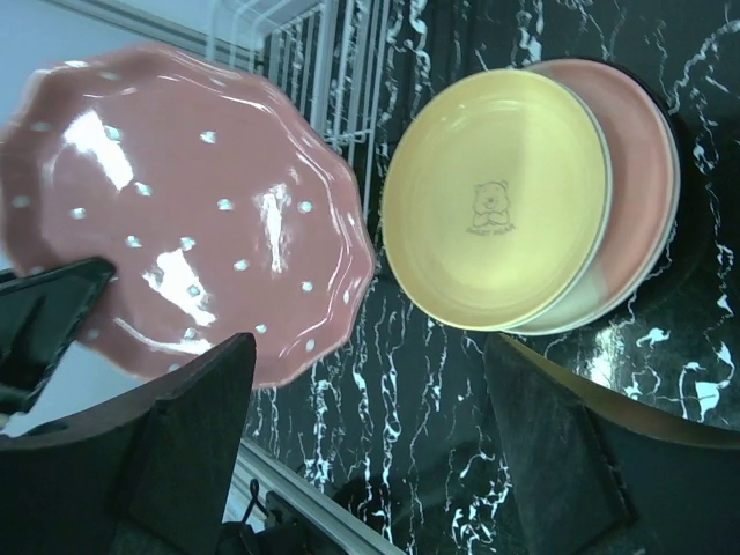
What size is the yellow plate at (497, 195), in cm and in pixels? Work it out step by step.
Actual span ≈ 19.3 cm
Opposite edges: (437, 319), (555, 82)
Span in the image = √((555 − 437)² + (319 − 82)²) = 265 px
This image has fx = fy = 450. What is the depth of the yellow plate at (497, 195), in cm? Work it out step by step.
Distance = focal length × actual span ÷ span in the image = 450 × 19.3 ÷ 265 = 32.8 cm
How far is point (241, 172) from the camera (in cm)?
23.1
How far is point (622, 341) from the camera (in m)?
0.343
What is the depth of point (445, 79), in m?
0.477
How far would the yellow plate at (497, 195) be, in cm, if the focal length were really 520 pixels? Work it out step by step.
Distance = focal length × actual span ÷ span in the image = 520 × 19.3 ÷ 265 = 37.9 cm
